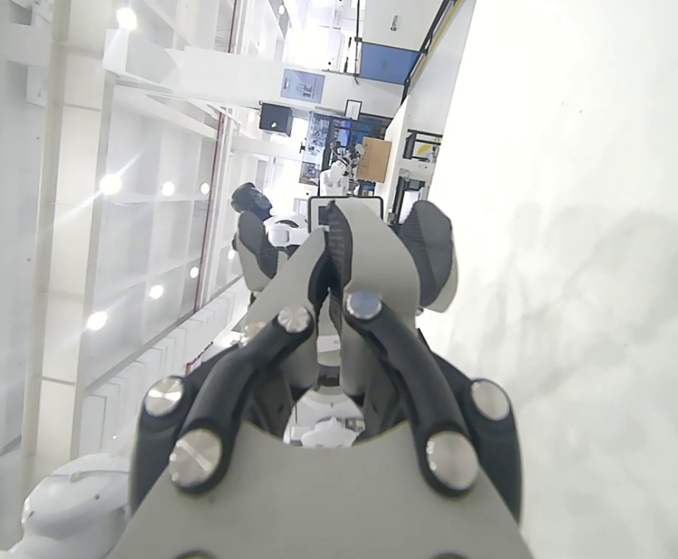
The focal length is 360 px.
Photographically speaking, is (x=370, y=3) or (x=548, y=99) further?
(x=370, y=3)

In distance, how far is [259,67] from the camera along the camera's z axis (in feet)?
10.44

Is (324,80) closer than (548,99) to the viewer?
No

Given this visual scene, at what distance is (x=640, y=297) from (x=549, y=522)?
0.449ft

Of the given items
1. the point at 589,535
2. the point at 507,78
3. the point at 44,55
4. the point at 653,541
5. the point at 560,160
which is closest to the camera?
the point at 653,541

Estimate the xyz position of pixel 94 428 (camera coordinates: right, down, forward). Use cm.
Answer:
(-251.4, 151.3, 360.5)

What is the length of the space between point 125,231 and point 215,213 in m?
1.47

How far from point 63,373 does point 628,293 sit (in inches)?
163.91

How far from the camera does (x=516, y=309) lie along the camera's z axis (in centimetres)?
27.2

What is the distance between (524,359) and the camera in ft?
0.83

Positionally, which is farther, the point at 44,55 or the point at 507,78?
the point at 44,55

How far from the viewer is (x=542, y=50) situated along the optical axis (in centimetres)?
27.4

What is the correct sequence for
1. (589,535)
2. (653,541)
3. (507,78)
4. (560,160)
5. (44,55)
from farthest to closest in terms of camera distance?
(44,55), (507,78), (560,160), (589,535), (653,541)

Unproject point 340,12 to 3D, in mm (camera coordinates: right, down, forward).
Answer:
(46, -4097, 4577)

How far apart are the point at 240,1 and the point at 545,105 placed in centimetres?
569.5

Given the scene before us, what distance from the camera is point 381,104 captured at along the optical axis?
3841 mm

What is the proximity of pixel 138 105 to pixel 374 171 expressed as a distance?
3137 millimetres

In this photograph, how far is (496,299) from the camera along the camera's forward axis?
0.31 m

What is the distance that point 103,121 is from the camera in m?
2.79

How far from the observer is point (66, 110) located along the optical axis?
8.911 feet

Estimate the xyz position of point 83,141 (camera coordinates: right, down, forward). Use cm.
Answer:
(-228.0, -124.4, 278.7)

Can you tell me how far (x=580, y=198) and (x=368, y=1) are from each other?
141.01 inches

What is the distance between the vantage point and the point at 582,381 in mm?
195
